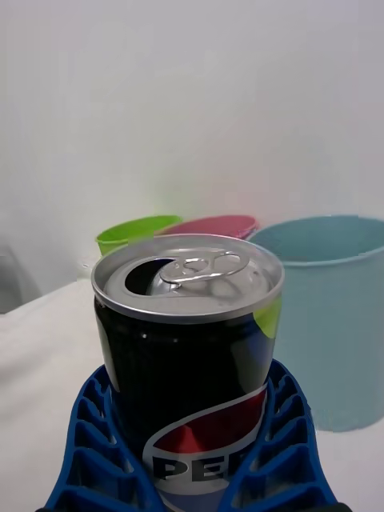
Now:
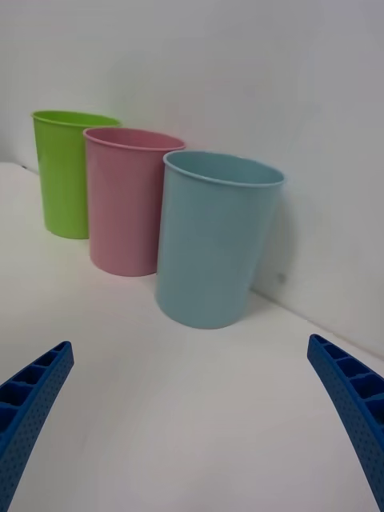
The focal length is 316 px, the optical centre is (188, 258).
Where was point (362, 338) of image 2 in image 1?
out of view
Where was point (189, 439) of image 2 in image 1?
out of view
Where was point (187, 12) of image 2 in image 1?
[214, 96]
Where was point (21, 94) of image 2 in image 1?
[77, 216]
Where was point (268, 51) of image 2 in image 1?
[314, 100]
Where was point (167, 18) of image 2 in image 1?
[196, 109]
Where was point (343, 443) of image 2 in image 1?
out of view
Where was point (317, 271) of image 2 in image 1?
out of view
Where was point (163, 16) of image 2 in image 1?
[191, 108]
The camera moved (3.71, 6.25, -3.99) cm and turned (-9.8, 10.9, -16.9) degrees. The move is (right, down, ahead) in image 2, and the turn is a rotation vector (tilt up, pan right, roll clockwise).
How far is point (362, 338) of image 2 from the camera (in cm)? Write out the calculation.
Same point in image 1: out of view, so can't triangulate
Depth by eye ≈ 47.3 cm
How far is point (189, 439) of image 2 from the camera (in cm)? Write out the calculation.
Same point in image 1: out of view, so can't triangulate
Depth by eye ≈ 31.7 cm
